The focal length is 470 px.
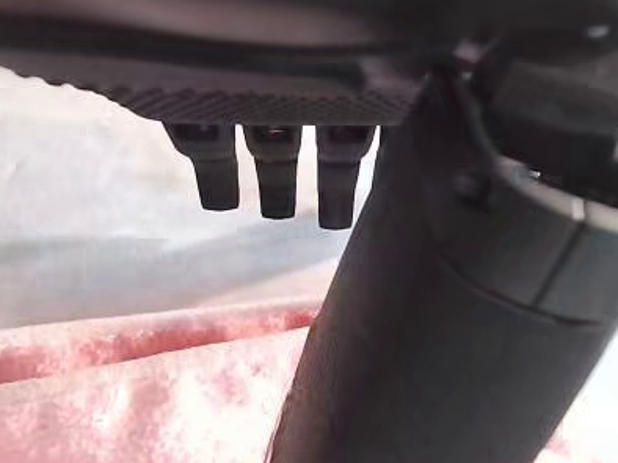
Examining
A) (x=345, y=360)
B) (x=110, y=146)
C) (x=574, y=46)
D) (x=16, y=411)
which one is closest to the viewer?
(x=574, y=46)

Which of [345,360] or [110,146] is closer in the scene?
[345,360]

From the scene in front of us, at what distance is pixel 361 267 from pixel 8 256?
0.650ft

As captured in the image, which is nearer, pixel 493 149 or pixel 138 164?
pixel 493 149

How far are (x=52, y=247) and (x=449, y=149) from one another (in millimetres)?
207

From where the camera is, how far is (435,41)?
5.2 centimetres

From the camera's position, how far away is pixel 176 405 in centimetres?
18.0

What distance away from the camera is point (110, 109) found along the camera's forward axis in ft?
0.710

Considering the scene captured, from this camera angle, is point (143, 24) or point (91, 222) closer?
point (143, 24)

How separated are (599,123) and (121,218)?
0.206m

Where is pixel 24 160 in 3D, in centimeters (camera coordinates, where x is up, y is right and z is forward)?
(3.1, -12.4, 21.5)

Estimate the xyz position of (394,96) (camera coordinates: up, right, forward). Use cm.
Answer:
(1.8, 1.2, 6.4)

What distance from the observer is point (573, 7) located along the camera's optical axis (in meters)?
0.046

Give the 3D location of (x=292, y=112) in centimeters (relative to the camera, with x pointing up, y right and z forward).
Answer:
(2.0, -0.3, 7.8)

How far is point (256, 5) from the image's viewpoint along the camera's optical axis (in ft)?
0.165

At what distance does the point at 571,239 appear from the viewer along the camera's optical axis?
0.049 metres

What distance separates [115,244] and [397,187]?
7.30 inches

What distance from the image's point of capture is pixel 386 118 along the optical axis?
0.244 ft

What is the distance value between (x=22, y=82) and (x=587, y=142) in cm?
22.8

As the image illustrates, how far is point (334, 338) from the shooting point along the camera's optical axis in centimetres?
7.7

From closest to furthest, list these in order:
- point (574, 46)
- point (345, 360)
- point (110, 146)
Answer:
point (574, 46) < point (345, 360) < point (110, 146)

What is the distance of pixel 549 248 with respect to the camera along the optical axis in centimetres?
5.0

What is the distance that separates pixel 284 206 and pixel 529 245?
15.0 cm
